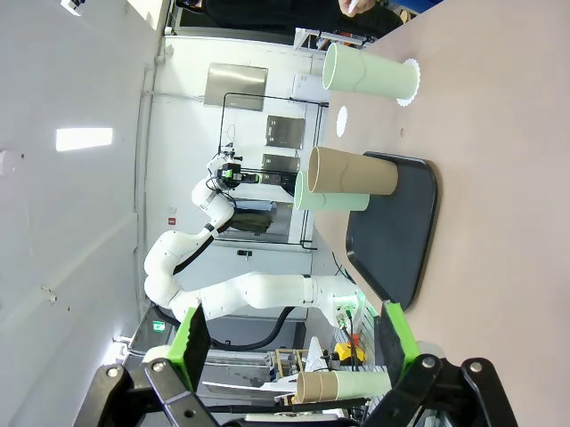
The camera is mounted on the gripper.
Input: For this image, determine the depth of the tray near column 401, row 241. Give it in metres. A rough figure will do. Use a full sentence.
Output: Relative to the camera, the tray near column 401, row 241 sits at a depth of 0.5 meters.
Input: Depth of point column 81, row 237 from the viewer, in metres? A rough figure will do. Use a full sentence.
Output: As far as I can tell, point column 81, row 237 is 2.7 meters from the camera.
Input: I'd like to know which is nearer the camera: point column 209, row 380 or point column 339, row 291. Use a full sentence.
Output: From the camera's viewpoint, the closer of point column 209, row 380 and point column 339, row 291 is point column 339, row 291.
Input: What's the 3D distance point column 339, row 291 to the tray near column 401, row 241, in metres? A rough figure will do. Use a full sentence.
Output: As the crow flies, point column 339, row 291 to the tray near column 401, row 241 is 0.5 meters.
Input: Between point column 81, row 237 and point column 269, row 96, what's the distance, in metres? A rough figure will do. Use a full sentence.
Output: The estimated distance from point column 269, row 96 to point column 81, row 237 is 2.9 meters.
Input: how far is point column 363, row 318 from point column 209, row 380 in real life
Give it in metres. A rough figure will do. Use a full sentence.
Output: The Euclidean distance from point column 209, row 380 to point column 363, row 318 measures 3.2 meters.
